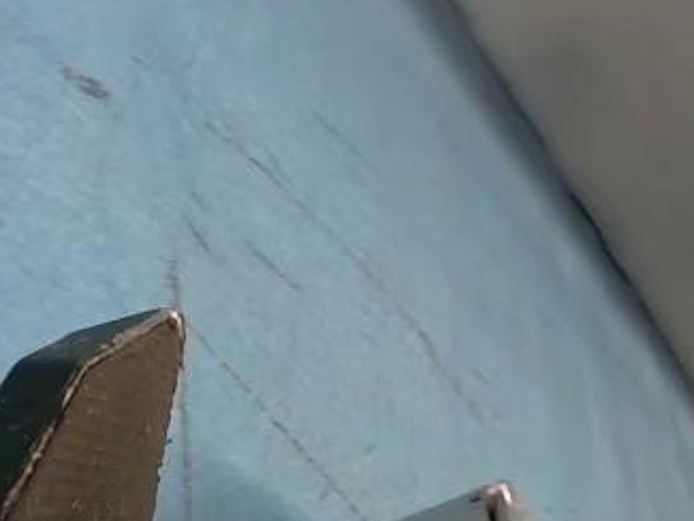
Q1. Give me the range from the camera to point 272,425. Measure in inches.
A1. approximately 8.0 inches

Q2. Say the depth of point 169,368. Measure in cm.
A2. approximately 10.4 centimetres

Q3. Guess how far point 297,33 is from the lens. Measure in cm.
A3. approximately 32.9 centimetres

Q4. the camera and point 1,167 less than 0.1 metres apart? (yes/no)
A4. no

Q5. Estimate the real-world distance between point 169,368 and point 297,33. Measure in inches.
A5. approximately 9.7 inches

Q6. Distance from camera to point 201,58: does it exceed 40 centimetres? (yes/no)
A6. no

